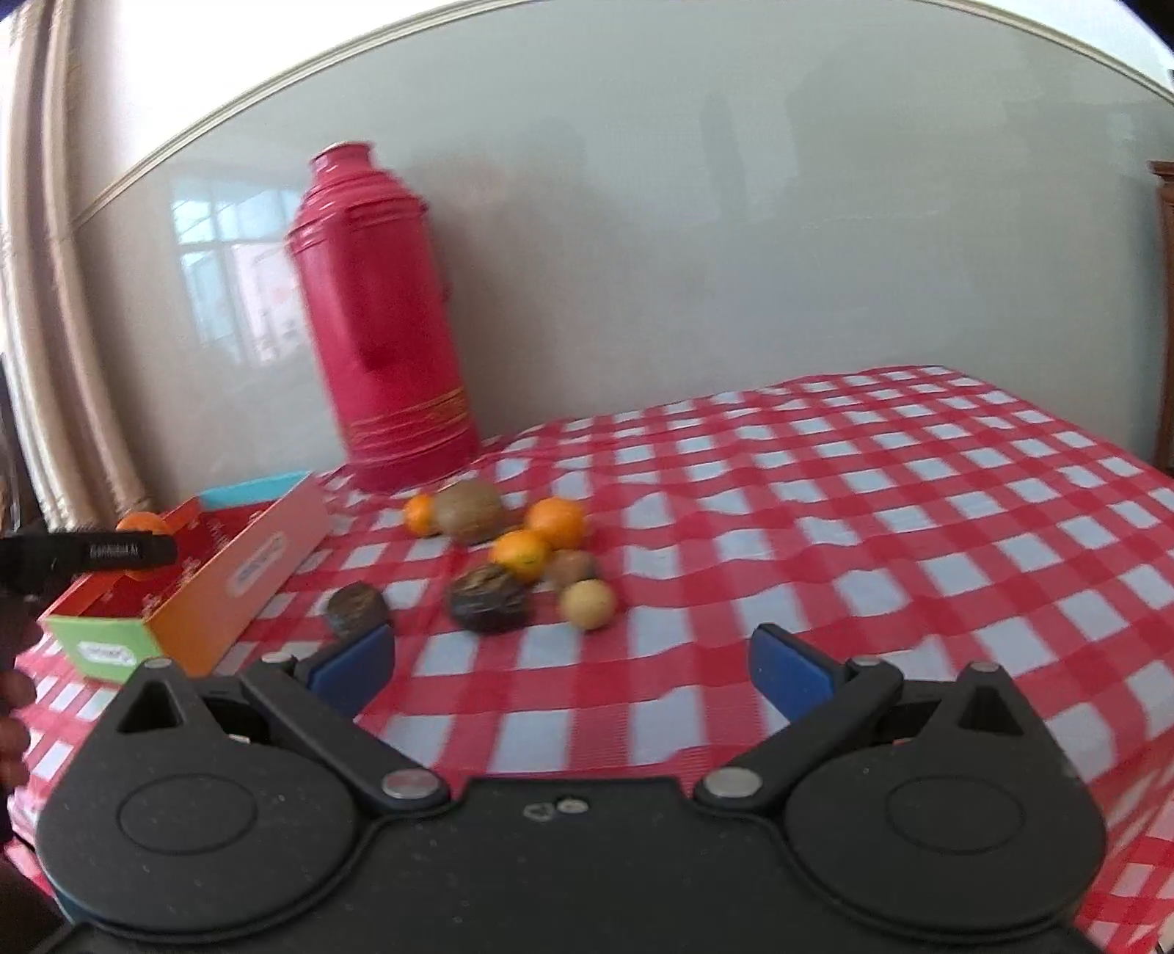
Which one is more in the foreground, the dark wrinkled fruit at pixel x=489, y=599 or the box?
The dark wrinkled fruit
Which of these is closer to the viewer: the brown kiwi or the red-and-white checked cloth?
The red-and-white checked cloth
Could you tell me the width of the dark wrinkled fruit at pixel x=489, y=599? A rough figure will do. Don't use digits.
Five centimetres
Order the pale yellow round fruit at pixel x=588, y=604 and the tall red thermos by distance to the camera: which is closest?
The pale yellow round fruit
